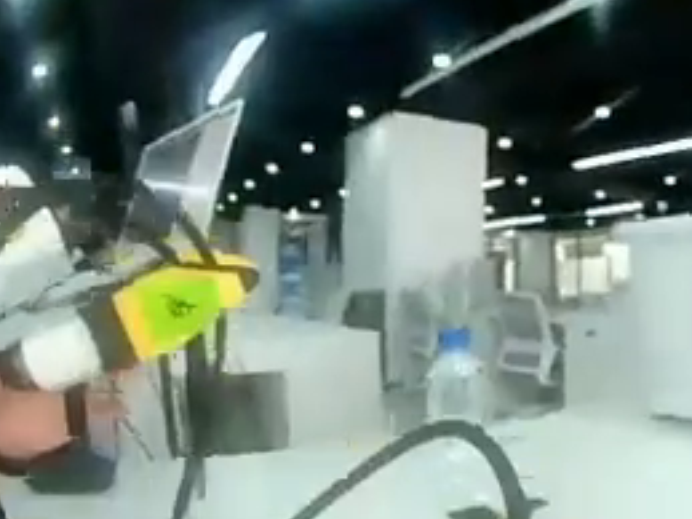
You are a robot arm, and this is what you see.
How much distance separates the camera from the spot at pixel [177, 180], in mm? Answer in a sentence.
The camera is separated from the spot at pixel [177, 180] by 829 mm.
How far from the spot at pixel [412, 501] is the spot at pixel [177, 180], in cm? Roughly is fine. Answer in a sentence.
Measured in 3D, the distance from the spot at pixel [177, 180] to the spot at pixel [412, 501] is 58 cm.
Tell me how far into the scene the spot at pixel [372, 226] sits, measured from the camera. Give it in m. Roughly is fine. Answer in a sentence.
In camera coordinates, the spot at pixel [372, 226] has a depth of 5.18 m.
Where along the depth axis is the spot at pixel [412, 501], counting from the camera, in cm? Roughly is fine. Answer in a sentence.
The spot at pixel [412, 501] sits 45 cm from the camera.
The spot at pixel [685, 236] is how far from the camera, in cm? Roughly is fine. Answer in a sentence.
From the lens, the spot at pixel [685, 236] is about 59 cm away.
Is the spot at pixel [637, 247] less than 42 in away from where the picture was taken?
Yes
